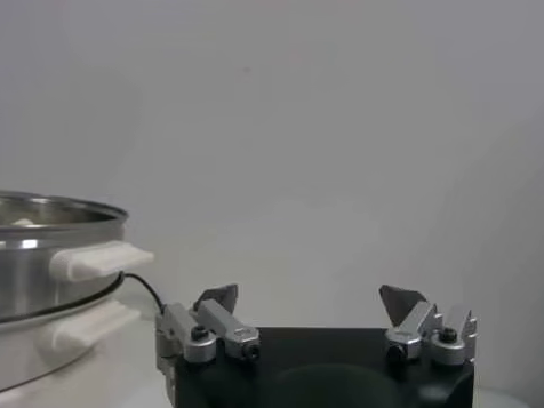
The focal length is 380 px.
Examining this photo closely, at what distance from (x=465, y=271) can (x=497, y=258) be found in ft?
0.166

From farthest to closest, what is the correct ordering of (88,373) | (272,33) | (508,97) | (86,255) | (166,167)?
(166,167), (272,33), (508,97), (88,373), (86,255)

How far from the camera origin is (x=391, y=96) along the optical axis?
57.9cm

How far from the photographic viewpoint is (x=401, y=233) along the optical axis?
0.585 meters

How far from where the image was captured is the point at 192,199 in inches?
26.59

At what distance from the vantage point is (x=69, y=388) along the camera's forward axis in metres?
0.344

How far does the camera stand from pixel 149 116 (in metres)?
0.691

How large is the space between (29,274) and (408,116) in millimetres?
524

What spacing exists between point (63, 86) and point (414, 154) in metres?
0.657

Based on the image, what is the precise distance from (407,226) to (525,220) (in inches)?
6.77

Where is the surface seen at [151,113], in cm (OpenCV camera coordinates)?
(-21.7, -16.3, 69.0)

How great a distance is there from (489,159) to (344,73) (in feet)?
0.857

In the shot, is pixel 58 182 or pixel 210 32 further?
pixel 58 182

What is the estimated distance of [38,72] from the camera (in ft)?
2.448

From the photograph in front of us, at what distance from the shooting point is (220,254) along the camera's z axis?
26.17 inches

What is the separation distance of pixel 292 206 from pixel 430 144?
241 mm

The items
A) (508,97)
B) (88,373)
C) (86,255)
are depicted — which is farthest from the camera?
(508,97)

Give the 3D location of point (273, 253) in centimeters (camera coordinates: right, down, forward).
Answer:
(0.4, 8.4, 64.0)

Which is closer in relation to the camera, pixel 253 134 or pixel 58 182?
pixel 253 134

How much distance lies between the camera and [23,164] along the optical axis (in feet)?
2.504

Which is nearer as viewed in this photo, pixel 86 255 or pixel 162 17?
pixel 86 255

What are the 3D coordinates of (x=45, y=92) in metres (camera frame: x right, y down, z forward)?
(-0.437, -0.216, 0.744)

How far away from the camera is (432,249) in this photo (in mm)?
574
